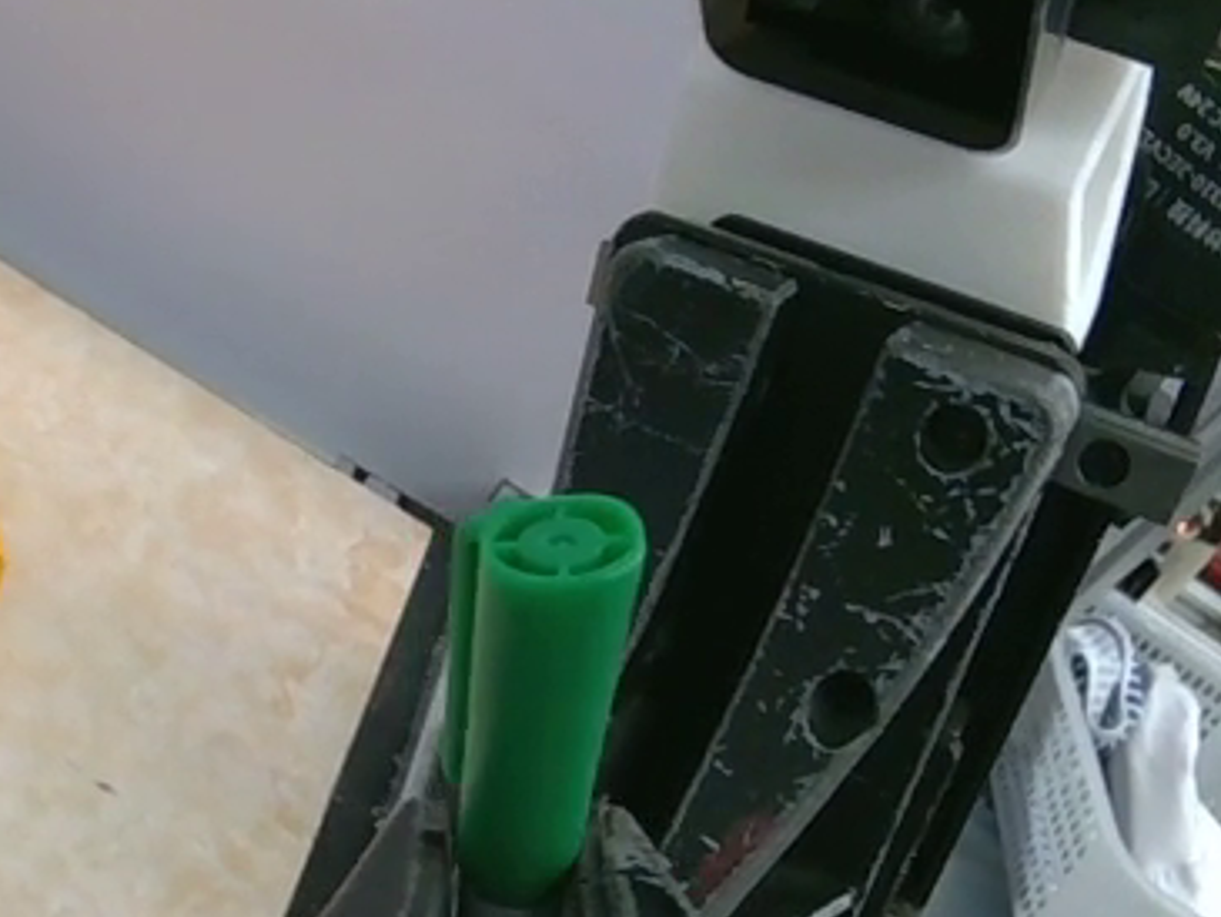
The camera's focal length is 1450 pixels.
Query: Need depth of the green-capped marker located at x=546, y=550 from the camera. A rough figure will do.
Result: Estimated at 11 centimetres.
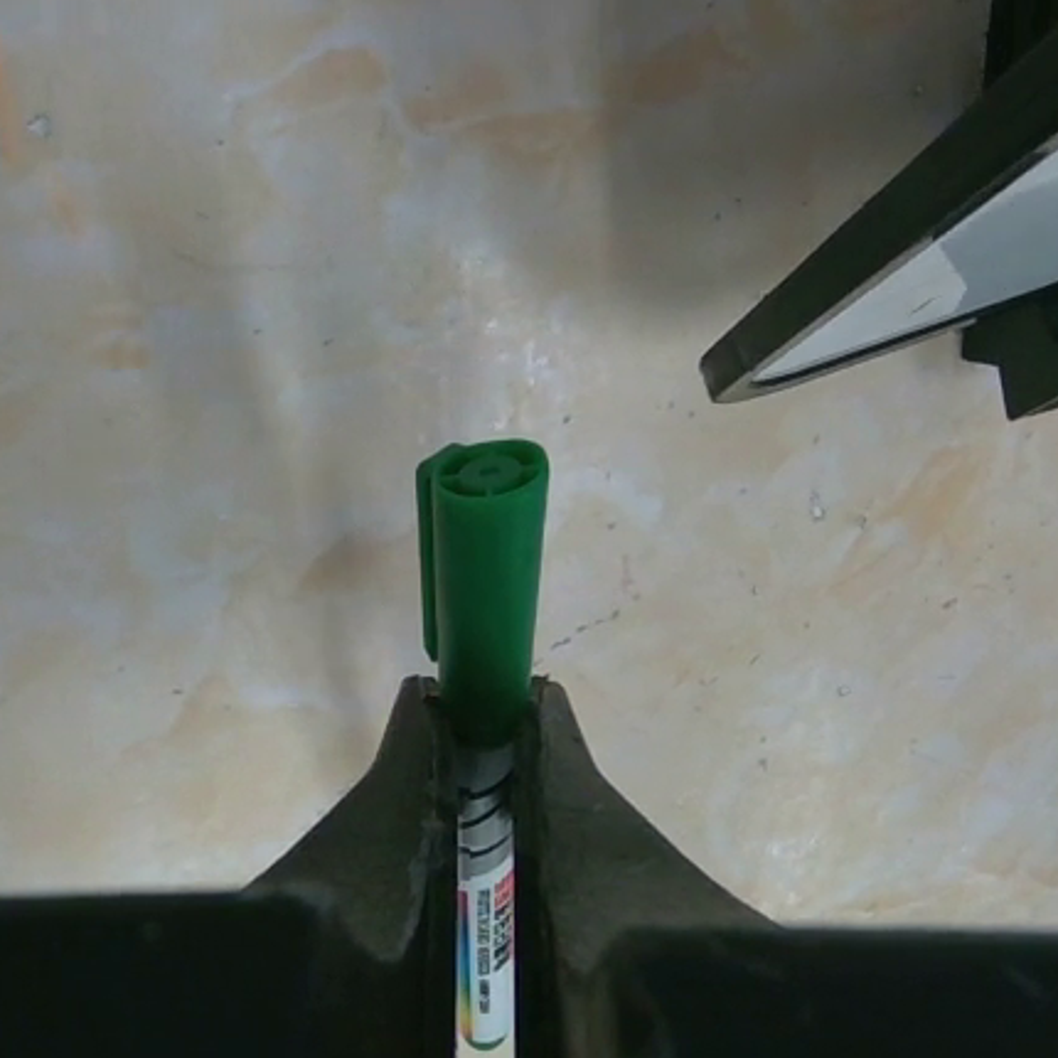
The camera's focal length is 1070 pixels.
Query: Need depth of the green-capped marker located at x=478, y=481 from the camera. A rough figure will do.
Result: Estimated at 10 centimetres.
